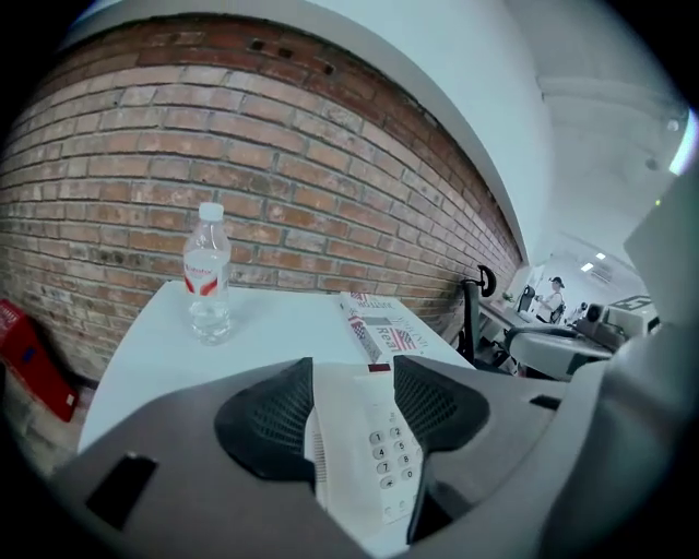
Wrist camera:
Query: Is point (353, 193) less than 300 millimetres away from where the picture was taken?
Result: nope
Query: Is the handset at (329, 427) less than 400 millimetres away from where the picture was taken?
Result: yep
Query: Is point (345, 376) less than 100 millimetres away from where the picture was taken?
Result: nope
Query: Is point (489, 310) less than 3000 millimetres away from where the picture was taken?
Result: yep
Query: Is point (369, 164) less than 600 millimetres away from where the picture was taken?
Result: yep
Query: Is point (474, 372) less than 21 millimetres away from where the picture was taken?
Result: nope
